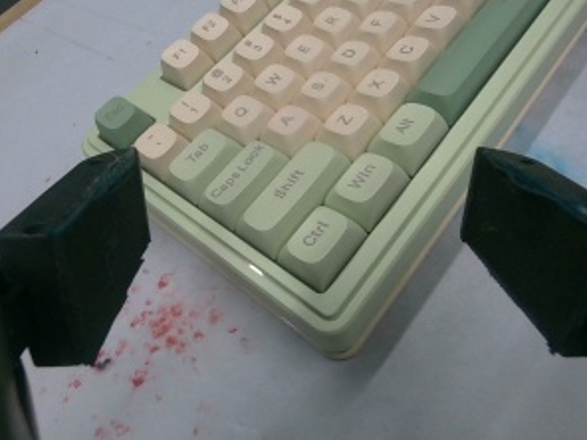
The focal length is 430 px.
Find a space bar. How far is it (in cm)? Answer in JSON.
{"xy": [445, 90], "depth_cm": 14.2}
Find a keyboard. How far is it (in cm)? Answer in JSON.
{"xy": [308, 117], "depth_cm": 15.1}
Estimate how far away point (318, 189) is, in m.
0.136
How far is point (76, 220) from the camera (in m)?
0.074
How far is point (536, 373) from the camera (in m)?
0.115
